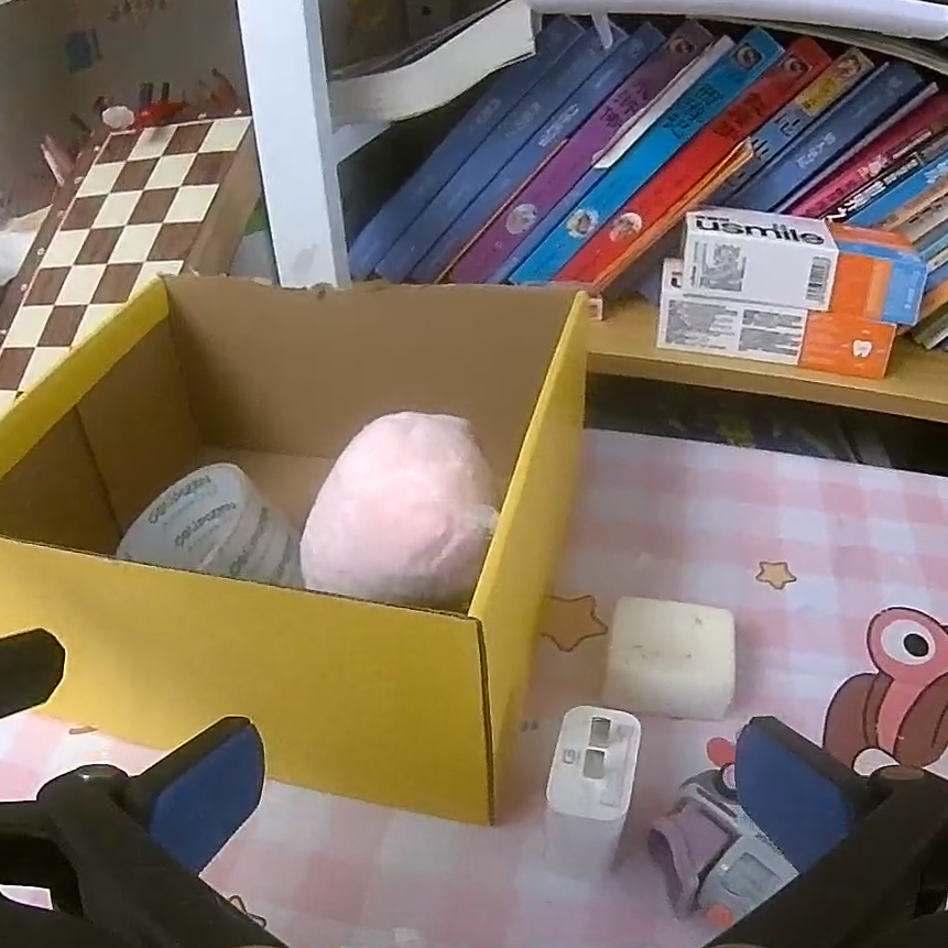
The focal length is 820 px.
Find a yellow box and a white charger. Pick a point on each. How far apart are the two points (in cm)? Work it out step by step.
Yellow box: pixel (366, 700), depth ~ 25.4 cm
White charger: pixel (591, 770), depth ~ 26.0 cm
Difference in the image plane ~ 7.6 cm
Depth difference = 26.0 - 25.4 = 0.6 cm
Total distance = sqrt(difference in the image plane**2 + depth difference**2) = sqrt(7.6**2 + 0.6**2) = 7.6 cm
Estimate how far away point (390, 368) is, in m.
0.418
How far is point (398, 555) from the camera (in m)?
0.297
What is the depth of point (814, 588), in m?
0.385
